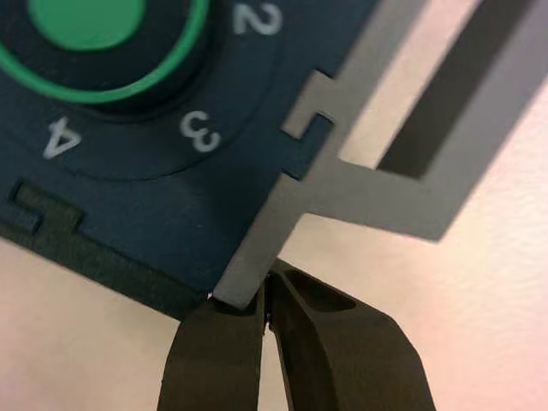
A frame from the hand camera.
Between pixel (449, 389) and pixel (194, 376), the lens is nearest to pixel (194, 376).
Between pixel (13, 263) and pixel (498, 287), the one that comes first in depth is pixel (13, 263).
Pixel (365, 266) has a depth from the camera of 7.7 inches.
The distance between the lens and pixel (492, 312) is 8.3 inches.
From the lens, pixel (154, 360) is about 7.4 inches away.
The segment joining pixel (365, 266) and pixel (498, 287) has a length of 3.0 inches.
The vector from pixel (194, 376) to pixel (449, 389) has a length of 7.9 inches.
